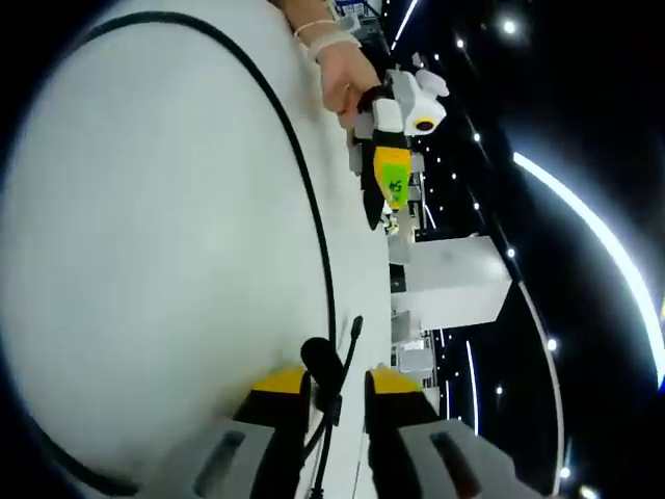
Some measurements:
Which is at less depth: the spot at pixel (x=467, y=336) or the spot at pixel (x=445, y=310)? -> The spot at pixel (x=445, y=310).
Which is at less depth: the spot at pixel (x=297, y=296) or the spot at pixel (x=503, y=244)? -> The spot at pixel (x=297, y=296).
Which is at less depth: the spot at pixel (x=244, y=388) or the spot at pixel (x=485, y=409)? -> The spot at pixel (x=244, y=388).
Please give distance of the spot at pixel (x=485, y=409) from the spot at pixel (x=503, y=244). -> Roughly 11.4 feet.
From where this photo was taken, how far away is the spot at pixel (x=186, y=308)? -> Roughly 0.2 feet.
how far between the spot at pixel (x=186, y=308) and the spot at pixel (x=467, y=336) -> Roughly 19.1 feet.
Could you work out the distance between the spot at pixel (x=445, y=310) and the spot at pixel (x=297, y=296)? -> Roughly 11.0 feet.
